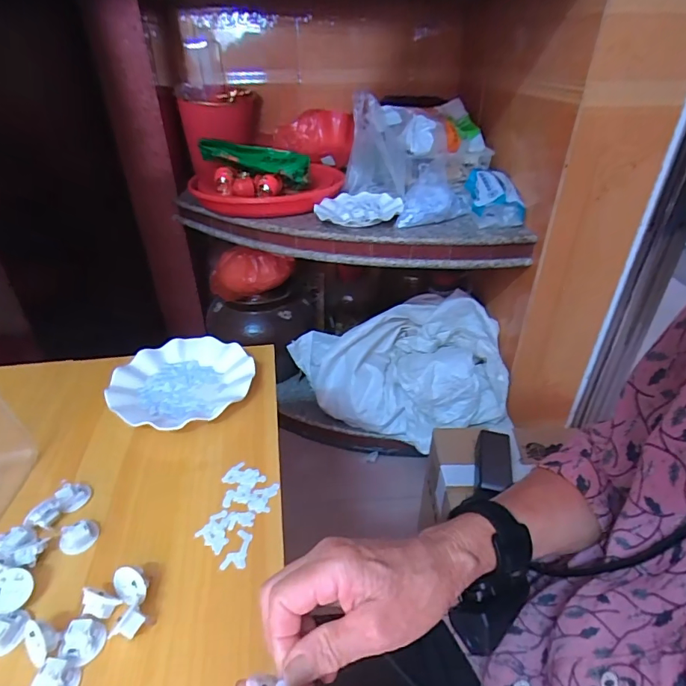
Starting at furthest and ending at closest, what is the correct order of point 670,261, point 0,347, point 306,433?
1. point 306,433
2. point 670,261
3. point 0,347

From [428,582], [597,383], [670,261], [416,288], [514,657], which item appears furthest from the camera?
[416,288]

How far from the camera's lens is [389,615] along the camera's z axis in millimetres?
257

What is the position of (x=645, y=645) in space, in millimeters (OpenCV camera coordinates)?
(174, 174, 258)

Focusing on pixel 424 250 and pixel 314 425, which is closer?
pixel 424 250

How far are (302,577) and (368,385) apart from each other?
0.794 metres

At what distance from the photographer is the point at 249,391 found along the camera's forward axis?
586mm

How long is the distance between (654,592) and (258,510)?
1.086 feet

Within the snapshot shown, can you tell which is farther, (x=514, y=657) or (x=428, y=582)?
(x=514, y=657)

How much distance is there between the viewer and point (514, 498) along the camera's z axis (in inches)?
13.55

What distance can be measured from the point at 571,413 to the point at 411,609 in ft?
3.108

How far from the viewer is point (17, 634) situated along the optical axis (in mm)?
353

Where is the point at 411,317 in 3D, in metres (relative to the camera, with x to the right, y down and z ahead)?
(0.173, -0.063, 1.133)

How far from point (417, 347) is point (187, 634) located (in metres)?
0.842

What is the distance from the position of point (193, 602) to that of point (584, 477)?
1.120 feet

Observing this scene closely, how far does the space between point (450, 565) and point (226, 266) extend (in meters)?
0.991

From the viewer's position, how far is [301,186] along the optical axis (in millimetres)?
1056

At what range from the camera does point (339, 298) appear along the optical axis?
1.438 meters

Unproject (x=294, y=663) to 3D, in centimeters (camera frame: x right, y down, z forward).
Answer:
(-2.8, 18.5, 25.8)

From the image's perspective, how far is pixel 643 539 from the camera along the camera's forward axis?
0.948 ft

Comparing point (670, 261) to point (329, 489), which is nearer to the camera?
point (670, 261)

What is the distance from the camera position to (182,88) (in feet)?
3.600

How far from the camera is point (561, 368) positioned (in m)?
1.023
